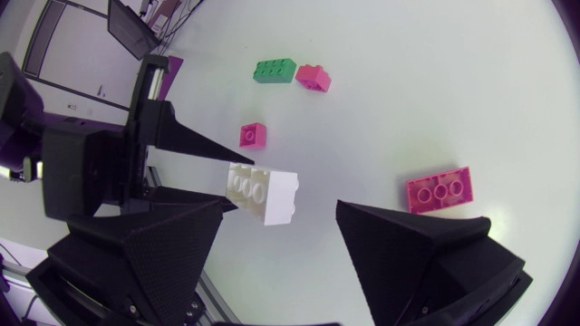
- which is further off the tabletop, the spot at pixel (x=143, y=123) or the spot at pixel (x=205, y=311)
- The spot at pixel (x=143, y=123).
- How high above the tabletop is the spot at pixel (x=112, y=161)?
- ~19.5 centimeters.
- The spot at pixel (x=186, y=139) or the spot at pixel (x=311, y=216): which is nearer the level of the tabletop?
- The spot at pixel (x=311, y=216).
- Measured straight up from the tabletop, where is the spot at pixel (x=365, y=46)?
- ~0.0 centimeters.
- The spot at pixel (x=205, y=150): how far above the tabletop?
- ~13.6 centimeters.
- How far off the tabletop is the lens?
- ~21.2 centimeters.
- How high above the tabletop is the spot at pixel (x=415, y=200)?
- ~1.8 centimeters.
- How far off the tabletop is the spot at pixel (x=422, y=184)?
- ~1.7 centimeters.
